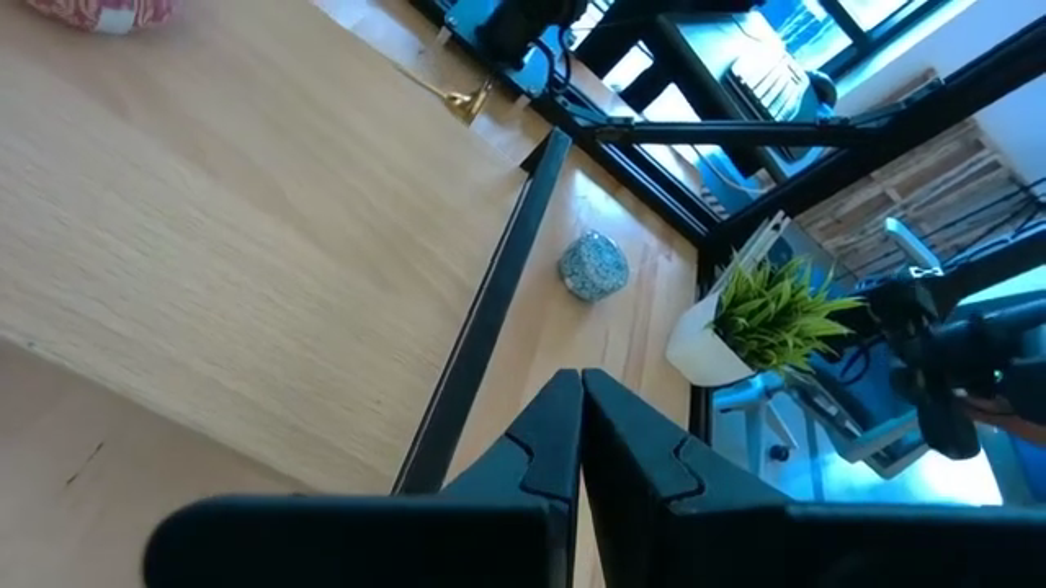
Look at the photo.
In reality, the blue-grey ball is sixty-one millimetres wide.
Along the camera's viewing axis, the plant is four hundred sixty-three millimetres out.
